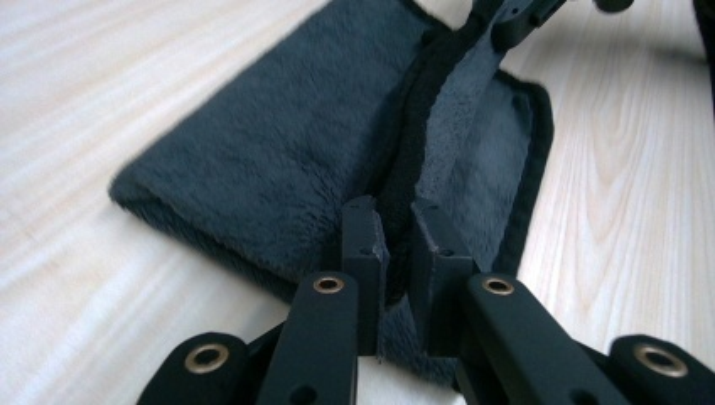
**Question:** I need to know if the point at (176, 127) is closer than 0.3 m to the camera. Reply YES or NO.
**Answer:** YES

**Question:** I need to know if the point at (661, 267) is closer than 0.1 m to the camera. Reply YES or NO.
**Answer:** NO

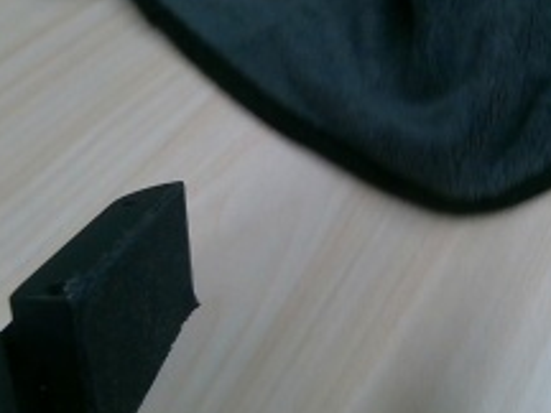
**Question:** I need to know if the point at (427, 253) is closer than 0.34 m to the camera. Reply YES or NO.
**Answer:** YES

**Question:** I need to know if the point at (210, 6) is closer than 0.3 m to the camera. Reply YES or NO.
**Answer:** YES

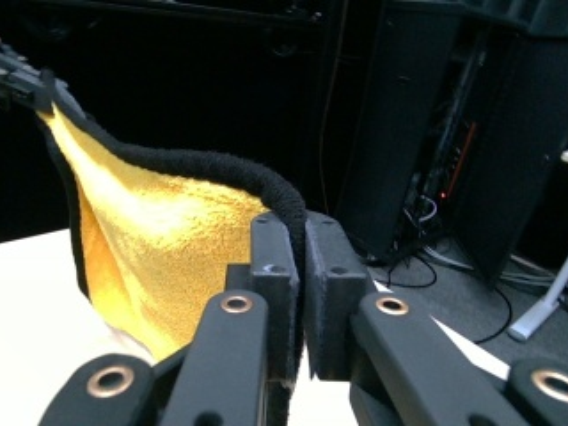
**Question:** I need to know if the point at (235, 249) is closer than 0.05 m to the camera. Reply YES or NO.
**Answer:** NO

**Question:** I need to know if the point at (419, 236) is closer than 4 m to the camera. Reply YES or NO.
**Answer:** YES

